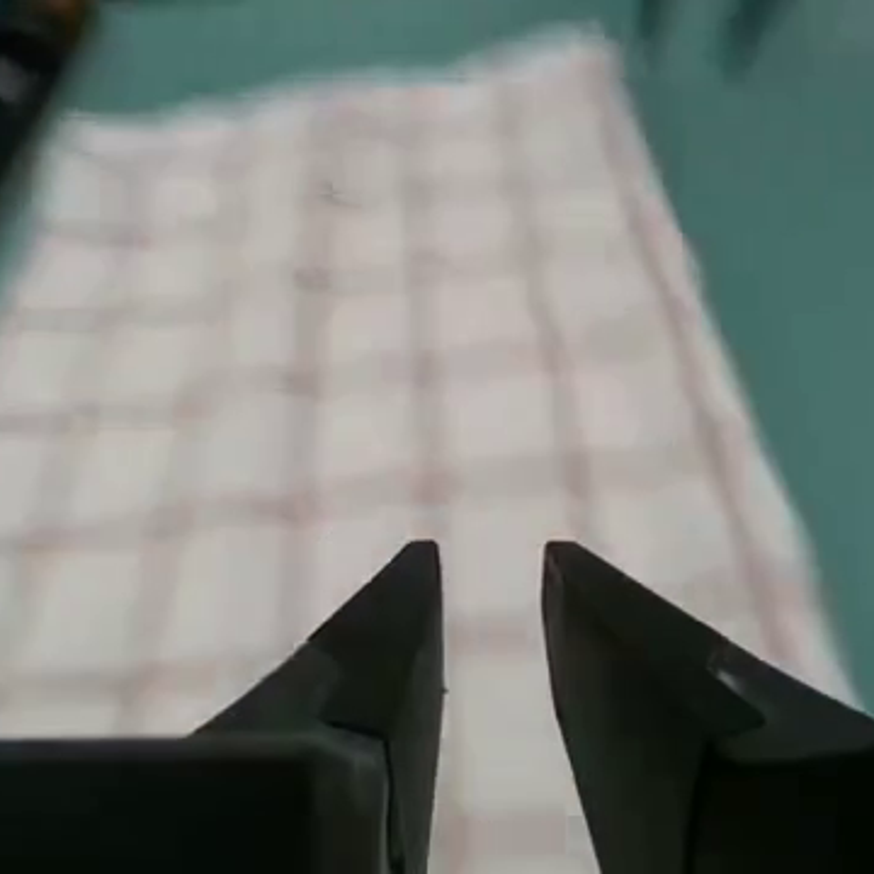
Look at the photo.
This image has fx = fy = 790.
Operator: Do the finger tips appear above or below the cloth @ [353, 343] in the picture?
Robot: below
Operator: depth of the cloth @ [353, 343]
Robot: 38.2 centimeters
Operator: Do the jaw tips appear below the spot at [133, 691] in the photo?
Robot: no
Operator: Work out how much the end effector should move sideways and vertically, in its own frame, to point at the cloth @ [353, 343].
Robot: left by 4.2 centimeters; down by 2.9 centimeters
